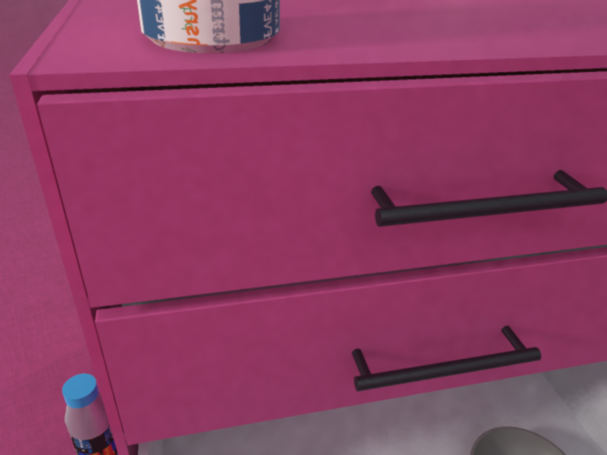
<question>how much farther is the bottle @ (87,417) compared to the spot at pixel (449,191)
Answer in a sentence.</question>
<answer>The range offset of the bottle @ (87,417) beyond the spot at pixel (449,191) is 14.7 cm.</answer>
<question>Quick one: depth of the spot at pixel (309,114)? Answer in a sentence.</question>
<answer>The distance between the lens and the spot at pixel (309,114) is 28.5 cm.</answer>
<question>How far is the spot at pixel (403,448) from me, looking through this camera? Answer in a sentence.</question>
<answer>The camera sees the spot at pixel (403,448) at a depth of 57.0 cm.</answer>
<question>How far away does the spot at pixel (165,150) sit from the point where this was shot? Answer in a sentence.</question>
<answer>In this image, the depth of the spot at pixel (165,150) is roughly 27.8 cm.</answer>
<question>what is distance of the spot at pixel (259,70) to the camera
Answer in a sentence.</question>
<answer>Looking through the camera, the spot at pixel (259,70) is about 27.7 cm away.</answer>
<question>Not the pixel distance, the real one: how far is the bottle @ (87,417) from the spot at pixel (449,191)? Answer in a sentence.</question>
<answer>Going straight from the bottle @ (87,417) to the spot at pixel (449,191) covers 39.2 cm.</answer>
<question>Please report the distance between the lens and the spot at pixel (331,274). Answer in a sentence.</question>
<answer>The spot at pixel (331,274) lies at roughly 35.4 cm from the camera.</answer>
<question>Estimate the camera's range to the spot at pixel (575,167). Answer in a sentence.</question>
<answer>Relative to the camera, the spot at pixel (575,167) sits at a depth of 35.1 cm.</answer>
